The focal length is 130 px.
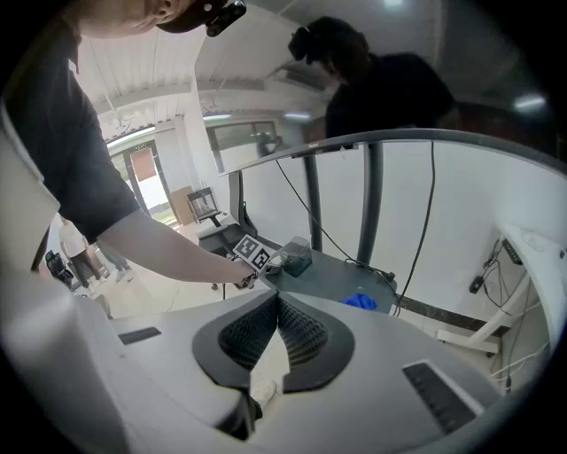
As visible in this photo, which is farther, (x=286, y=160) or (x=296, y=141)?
(x=286, y=160)

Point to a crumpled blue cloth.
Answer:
[361,301]

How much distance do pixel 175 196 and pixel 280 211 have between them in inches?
132.99

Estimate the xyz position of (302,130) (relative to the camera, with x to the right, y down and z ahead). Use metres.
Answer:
(0.042, -0.186, 0.230)

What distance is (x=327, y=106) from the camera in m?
0.174

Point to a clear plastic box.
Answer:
(297,258)

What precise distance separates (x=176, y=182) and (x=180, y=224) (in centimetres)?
121.4

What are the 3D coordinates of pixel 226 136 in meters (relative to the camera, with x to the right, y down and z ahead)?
(-0.213, -0.350, 0.447)

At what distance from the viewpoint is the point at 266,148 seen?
0.326 meters

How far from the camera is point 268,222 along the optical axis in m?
1.471

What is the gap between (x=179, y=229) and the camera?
3.132m

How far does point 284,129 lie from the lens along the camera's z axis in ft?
0.846

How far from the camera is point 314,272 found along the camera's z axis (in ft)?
1.518

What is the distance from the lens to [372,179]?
296 mm

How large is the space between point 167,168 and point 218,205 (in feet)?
6.416

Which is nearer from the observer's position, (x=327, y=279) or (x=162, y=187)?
(x=327, y=279)

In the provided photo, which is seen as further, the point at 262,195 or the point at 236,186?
the point at 262,195

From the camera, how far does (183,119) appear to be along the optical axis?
2.321 m

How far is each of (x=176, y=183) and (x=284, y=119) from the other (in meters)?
4.024
